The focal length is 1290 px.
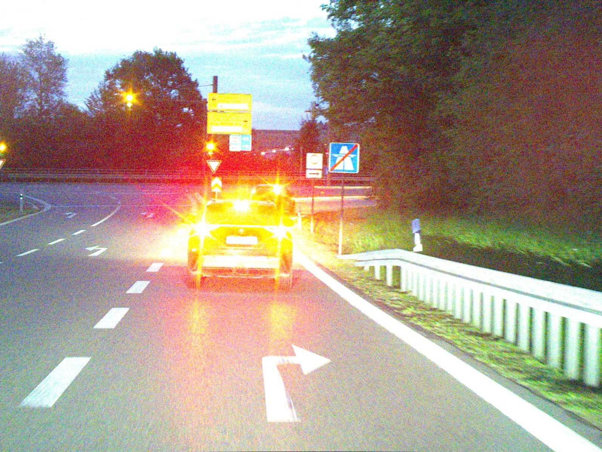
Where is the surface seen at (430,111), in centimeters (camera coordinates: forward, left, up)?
(4442, -446, 392)

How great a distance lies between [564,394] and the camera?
10797 mm

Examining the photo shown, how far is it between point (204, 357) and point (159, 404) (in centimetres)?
295

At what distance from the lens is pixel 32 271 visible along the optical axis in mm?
27098

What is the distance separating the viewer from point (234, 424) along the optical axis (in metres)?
8.94

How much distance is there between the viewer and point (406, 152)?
43097mm

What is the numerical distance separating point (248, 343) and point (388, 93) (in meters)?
27.2

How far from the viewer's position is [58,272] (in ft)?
89.0

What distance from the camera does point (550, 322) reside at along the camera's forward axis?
44.9ft

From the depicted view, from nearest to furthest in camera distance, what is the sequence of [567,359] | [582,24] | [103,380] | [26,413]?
[26,413] → [103,380] → [567,359] → [582,24]

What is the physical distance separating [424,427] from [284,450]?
50.8 inches

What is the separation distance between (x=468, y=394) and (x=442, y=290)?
984 cm

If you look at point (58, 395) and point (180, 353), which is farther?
point (180, 353)

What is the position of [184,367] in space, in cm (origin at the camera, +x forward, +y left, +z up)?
(1221, 110, -132)

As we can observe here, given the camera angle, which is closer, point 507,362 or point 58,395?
point 58,395

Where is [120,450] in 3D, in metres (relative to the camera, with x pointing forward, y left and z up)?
(7.98, 1.12, -1.38)

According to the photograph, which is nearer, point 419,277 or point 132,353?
point 132,353

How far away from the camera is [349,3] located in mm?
42879

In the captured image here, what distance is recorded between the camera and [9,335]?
14831 millimetres

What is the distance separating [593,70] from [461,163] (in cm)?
1562

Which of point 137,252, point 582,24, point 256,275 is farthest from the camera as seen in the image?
point 137,252

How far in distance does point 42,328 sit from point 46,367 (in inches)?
150

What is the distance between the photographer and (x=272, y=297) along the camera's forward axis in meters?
21.4
